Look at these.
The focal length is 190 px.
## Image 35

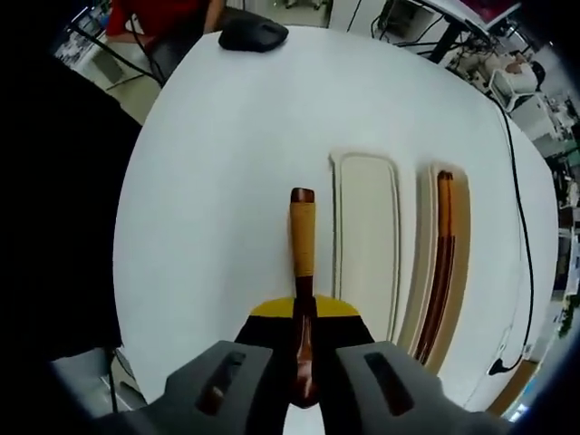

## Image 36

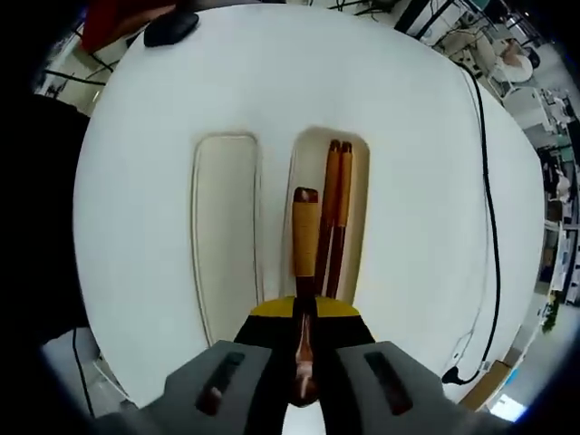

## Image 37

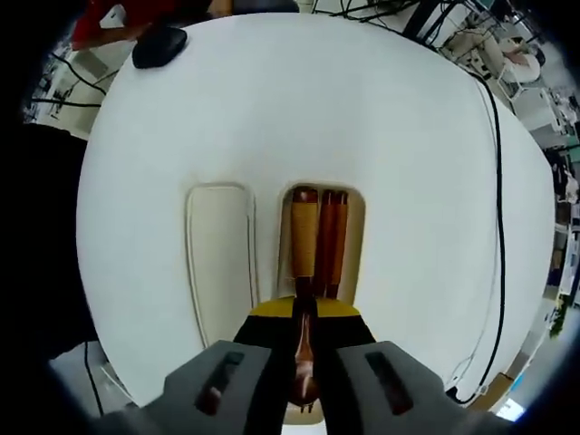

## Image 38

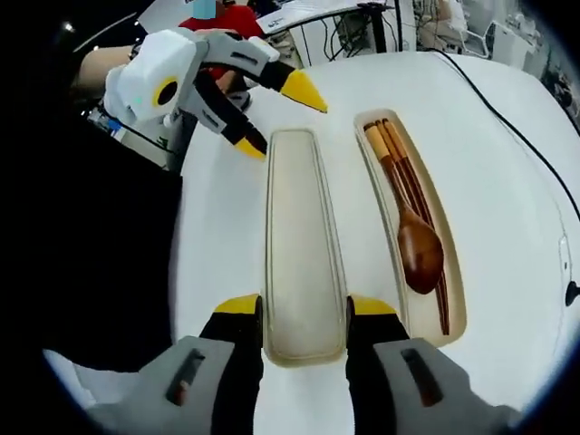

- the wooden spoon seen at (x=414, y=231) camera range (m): 0.14
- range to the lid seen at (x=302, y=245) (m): 0.13
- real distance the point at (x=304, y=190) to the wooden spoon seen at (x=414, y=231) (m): 0.10
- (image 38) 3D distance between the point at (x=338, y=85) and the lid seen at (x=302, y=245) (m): 0.27
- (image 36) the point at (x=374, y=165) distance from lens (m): 0.15
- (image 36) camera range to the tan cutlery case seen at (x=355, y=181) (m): 0.14
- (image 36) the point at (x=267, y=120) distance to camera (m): 0.14
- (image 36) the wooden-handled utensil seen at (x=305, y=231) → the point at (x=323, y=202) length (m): 0.04
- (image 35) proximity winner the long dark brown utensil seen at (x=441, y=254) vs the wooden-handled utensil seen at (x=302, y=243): wooden-handled utensil
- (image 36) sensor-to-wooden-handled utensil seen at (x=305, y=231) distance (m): 0.10
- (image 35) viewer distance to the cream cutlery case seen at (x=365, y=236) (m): 0.14
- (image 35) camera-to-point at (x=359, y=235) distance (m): 0.14
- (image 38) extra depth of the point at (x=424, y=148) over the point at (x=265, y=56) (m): 0.05
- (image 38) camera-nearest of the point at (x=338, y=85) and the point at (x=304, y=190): point at (x=304, y=190)
